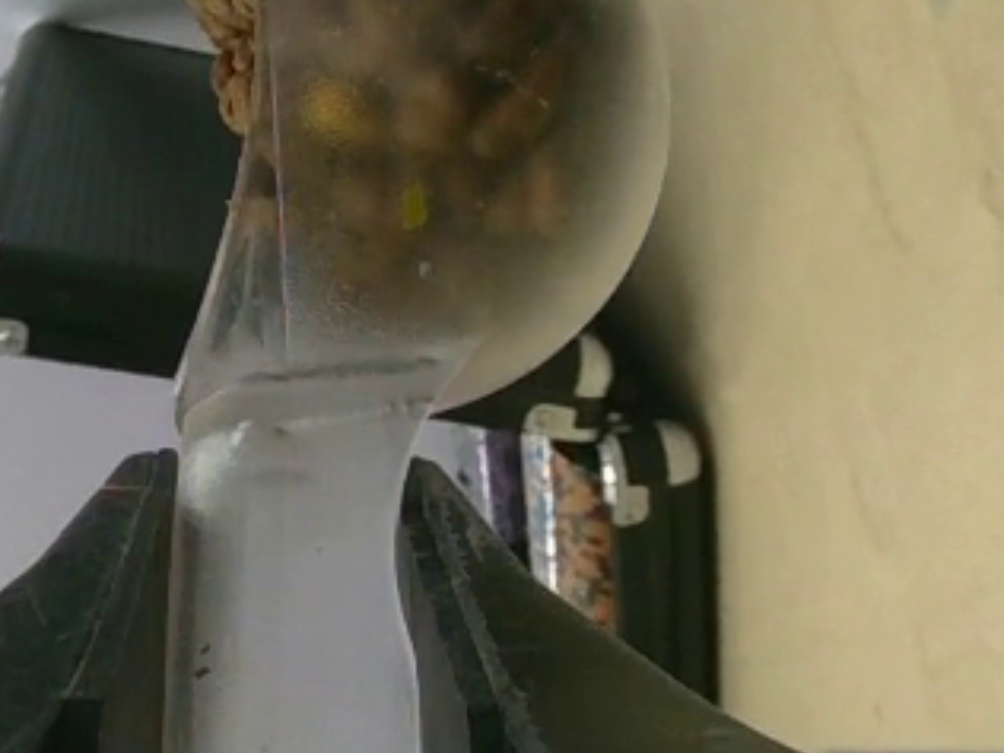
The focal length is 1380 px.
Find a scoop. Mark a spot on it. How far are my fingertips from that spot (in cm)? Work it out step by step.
Where the fingertips would meet: pixel (284, 565), depth ≈ 14.8 cm
Scoop: pixel (459, 112), depth ≈ 11.7 cm
Ahead = object depth − fingertip depth = 11.7 − 14.8 = -3.1 cm
Right of the fingertips ≈ 1.5 cm
Down from the fingertips ≈ -4.4 cm
Total distance = √(ahead² + right² + down²) = √((-3.1)² + 1.5² + (-4.4)²) = 5.6 cm
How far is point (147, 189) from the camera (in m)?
0.470
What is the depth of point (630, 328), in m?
0.516
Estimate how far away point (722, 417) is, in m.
0.432
